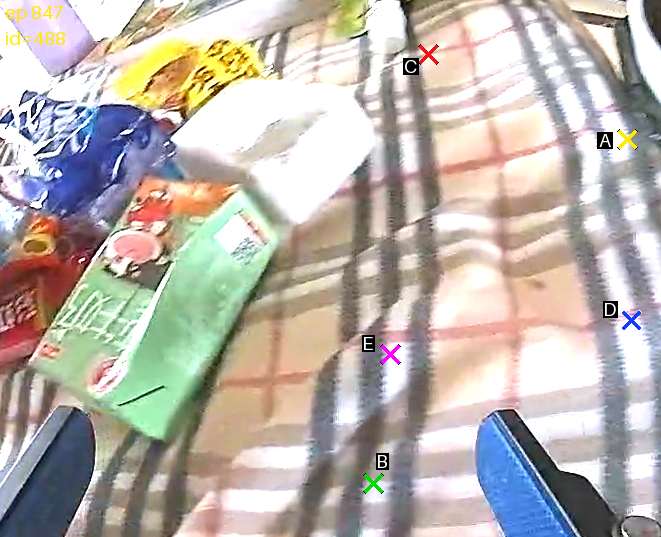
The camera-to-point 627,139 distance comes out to 16 centimeters.
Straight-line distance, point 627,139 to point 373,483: 13 centimeters.
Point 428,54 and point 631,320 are 16 centimeters apart.
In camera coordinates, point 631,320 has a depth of 14 centimeters.
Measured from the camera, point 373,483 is 14 centimeters away.
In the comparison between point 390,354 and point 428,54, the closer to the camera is point 390,354.
